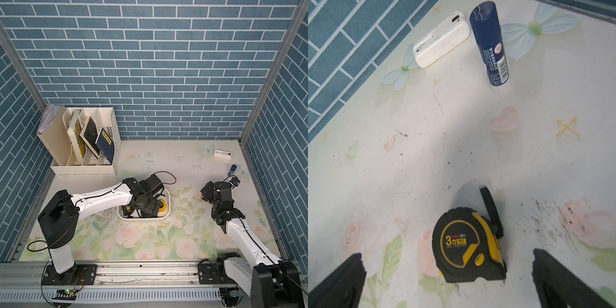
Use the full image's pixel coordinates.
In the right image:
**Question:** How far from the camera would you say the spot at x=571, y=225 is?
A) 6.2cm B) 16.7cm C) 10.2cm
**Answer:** B

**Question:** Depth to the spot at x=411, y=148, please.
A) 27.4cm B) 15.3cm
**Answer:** A

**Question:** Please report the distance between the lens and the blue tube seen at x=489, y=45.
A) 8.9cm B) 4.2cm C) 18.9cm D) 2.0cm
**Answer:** C

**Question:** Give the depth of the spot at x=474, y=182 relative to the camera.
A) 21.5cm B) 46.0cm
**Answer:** A

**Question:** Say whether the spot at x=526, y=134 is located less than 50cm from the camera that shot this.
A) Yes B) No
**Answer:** A

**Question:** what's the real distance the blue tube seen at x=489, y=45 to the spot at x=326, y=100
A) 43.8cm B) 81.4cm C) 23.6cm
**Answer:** A

